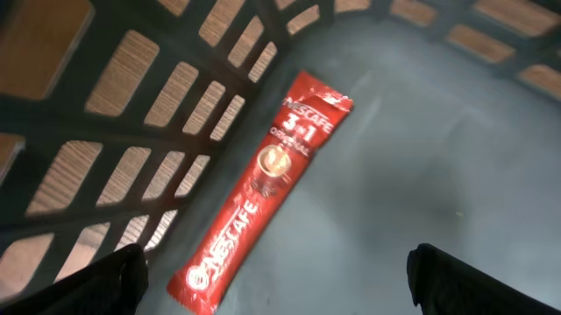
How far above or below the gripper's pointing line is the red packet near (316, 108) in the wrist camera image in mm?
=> 29 up
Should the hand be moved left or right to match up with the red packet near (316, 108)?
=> right
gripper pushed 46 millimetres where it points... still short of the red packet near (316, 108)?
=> Yes.
